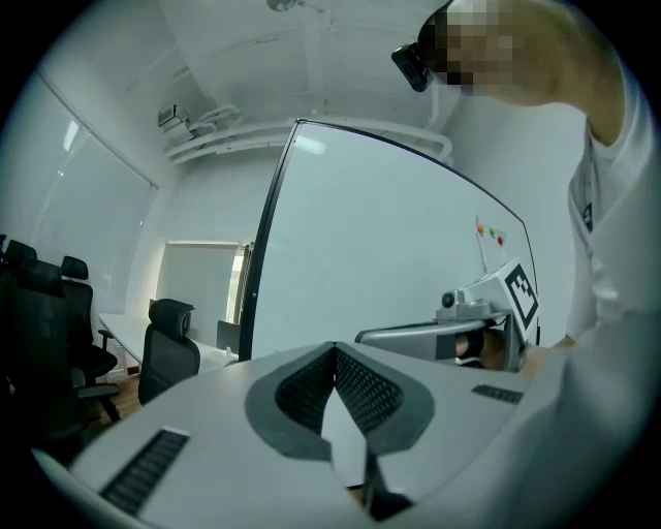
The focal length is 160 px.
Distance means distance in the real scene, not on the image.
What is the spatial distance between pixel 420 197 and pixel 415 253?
0.153 m

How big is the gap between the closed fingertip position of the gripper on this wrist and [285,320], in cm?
14.1

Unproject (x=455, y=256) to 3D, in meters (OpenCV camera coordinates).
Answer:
(0.297, -0.018, 0.313)

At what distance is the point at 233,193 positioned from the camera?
1.524 meters

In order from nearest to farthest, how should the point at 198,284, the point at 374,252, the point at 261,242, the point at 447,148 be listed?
the point at 261,242
the point at 374,252
the point at 447,148
the point at 198,284

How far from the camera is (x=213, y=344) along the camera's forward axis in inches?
50.01

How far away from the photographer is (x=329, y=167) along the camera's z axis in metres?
0.304

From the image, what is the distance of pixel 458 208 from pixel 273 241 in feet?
1.585

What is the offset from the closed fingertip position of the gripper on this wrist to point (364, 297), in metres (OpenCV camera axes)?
(0.047, 0.002, 0.145)

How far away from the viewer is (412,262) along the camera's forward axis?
0.287 m

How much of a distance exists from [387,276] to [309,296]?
0.143 meters

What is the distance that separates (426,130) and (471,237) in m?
1.463

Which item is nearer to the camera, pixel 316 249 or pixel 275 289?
pixel 275 289

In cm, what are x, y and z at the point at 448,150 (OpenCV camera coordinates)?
(113.0, -109.9, 108.4)

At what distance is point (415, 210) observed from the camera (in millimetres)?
319

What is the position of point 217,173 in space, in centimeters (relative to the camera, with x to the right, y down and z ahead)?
(-145.7, -117.3, 156.8)

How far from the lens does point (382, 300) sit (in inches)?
10.22

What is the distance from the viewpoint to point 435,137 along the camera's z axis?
3.500 ft

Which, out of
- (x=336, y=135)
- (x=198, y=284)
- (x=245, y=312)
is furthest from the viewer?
(x=198, y=284)

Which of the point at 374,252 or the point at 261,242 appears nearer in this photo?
the point at 261,242

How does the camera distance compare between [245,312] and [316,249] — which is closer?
[245,312]

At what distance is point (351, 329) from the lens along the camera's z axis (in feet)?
0.787

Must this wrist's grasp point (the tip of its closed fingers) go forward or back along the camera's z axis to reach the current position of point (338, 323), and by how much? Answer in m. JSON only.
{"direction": "forward", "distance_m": 0.128}

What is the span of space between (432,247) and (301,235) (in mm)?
276

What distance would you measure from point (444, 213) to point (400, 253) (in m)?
0.199

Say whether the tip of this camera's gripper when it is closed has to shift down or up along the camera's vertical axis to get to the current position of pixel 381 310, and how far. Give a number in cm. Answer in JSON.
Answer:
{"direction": "down", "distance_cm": 2.6}

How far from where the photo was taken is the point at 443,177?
375 millimetres
